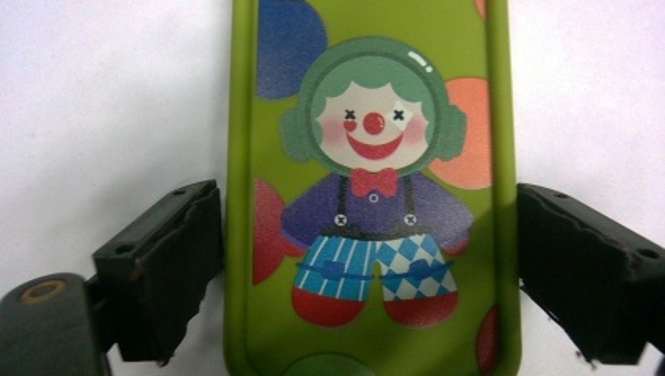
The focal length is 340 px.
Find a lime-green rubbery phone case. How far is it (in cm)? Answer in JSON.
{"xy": [372, 289], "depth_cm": 8.0}
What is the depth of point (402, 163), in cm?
8.2
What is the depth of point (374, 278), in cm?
8.0
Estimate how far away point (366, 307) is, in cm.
8.0
